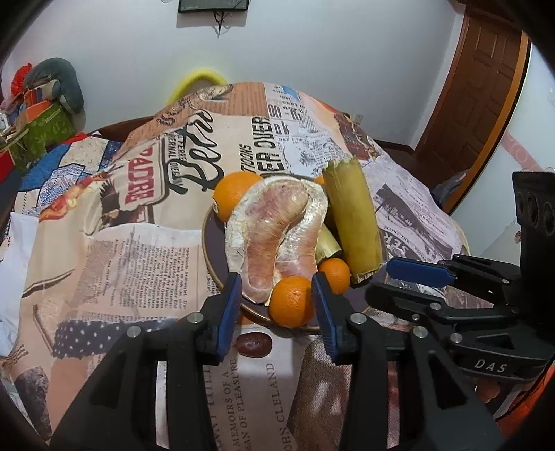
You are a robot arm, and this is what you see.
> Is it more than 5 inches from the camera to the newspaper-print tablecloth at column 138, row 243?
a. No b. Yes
b
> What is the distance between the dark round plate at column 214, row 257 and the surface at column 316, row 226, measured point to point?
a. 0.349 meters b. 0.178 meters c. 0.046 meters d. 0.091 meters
d
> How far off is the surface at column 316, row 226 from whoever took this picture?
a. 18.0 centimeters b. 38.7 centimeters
a
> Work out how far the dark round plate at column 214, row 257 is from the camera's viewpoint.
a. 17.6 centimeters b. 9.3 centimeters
a
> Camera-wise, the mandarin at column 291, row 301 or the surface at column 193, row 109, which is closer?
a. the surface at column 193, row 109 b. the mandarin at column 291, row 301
b
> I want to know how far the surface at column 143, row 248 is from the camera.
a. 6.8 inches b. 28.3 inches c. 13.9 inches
a
